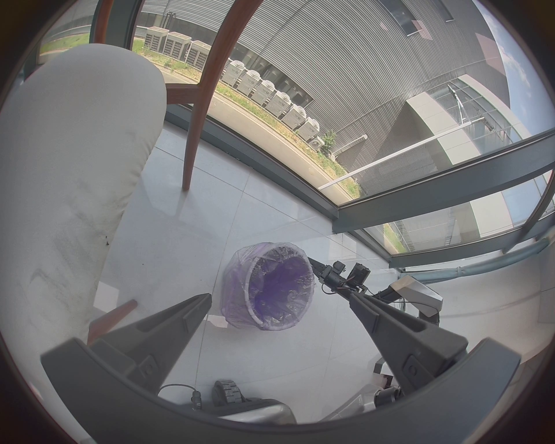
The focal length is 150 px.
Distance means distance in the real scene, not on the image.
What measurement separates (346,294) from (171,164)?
2.399 ft

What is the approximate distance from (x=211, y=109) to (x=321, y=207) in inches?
28.49

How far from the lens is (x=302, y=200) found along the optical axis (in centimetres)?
81.2

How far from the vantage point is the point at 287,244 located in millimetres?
391

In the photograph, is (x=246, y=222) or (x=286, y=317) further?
(x=246, y=222)

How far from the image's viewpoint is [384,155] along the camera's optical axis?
523 millimetres

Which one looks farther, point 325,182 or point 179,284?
point 325,182

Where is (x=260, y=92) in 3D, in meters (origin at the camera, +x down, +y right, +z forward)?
(-0.447, -0.060, 0.408)

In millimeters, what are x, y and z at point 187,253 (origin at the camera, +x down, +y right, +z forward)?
(101, -297, 434)

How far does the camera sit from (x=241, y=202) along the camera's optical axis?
0.591 metres

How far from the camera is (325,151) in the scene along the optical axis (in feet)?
1.942

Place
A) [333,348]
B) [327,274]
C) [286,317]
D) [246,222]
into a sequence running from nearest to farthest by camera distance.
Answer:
[286,317] < [327,274] < [246,222] < [333,348]

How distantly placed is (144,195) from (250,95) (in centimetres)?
49.4

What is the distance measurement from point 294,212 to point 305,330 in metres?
0.617

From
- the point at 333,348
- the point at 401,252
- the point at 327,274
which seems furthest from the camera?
the point at 401,252

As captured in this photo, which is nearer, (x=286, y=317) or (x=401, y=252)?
(x=286, y=317)

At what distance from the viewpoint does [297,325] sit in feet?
2.069

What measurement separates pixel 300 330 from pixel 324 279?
0.407 meters

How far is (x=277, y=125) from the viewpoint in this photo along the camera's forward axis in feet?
1.718

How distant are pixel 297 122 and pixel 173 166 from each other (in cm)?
48.5

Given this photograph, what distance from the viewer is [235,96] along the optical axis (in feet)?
1.396

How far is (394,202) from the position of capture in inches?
25.59

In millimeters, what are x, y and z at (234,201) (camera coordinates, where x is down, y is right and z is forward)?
(-84, -172, 575)
